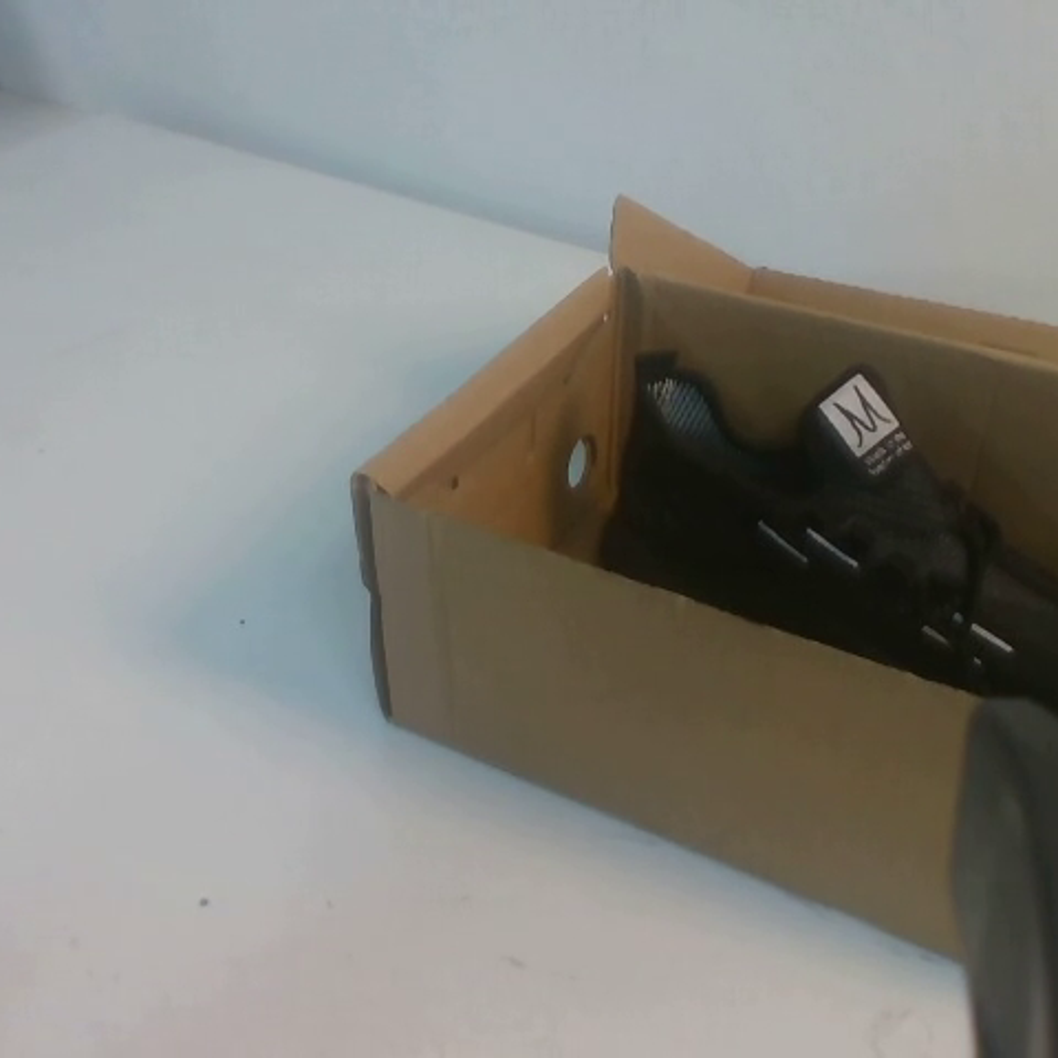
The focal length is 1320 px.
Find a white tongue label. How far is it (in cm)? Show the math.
Pixel: (856, 408)
Edge pixels: (839, 389), (892, 460)
Size in pixels = √((892 − 839)² + (460 − 389)²) = 89 px
Actual size ≈ 3.7 cm
Distance = focal length × actual size ÷ size in pixels = 1320 × 3.7 ÷ 89 = 54.9 cm
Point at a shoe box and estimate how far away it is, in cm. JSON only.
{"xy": [781, 754], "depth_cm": 45.2}
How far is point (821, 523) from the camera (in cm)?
55.4
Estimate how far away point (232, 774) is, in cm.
54.1
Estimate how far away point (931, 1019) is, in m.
0.45
